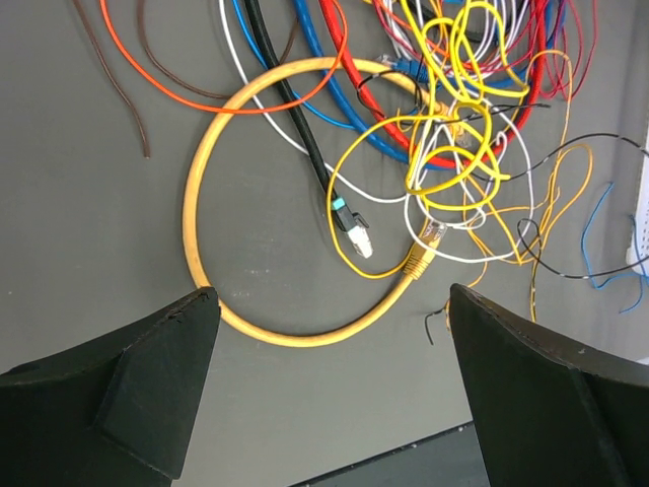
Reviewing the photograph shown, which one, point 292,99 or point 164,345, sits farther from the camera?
point 292,99

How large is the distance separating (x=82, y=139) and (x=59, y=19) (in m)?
0.05

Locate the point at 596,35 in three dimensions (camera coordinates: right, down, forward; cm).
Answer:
(27.3, -21.4, 40.1)

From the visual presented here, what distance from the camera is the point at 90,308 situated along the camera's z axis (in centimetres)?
17.5

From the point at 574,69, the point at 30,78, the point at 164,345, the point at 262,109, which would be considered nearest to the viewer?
the point at 164,345

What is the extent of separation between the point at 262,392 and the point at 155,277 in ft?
0.29

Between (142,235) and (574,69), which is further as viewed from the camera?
(574,69)

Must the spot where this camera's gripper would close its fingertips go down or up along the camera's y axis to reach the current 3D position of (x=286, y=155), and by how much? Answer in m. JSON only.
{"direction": "up", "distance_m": 0.068}

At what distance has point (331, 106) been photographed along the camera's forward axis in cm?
23.3

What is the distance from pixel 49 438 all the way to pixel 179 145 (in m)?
0.15

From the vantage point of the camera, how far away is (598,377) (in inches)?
2.56

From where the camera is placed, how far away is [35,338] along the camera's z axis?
16.5 cm

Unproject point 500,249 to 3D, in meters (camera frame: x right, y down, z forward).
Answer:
(0.146, 0.004, 0.337)

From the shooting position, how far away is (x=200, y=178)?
192mm

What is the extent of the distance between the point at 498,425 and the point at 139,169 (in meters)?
0.17

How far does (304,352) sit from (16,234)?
15.4 cm

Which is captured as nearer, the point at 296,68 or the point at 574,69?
the point at 296,68

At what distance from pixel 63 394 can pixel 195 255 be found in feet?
0.43

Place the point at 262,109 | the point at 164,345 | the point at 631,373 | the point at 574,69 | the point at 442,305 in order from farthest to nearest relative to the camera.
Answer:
the point at 574,69 > the point at 442,305 > the point at 262,109 > the point at 164,345 > the point at 631,373

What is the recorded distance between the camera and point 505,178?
26.9 cm

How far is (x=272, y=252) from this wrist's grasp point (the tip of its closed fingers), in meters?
0.08

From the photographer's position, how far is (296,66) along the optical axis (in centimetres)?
20.7

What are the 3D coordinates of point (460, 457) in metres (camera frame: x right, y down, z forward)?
(0.110, 0.178, 0.329)

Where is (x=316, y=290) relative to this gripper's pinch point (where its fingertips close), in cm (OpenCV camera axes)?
(-0.9, 0.9, 9.0)

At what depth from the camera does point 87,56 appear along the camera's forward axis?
0.17 m

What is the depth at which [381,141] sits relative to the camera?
0.25 m

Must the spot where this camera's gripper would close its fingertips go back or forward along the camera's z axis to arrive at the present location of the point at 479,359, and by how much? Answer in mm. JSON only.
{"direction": "back", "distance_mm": 33}
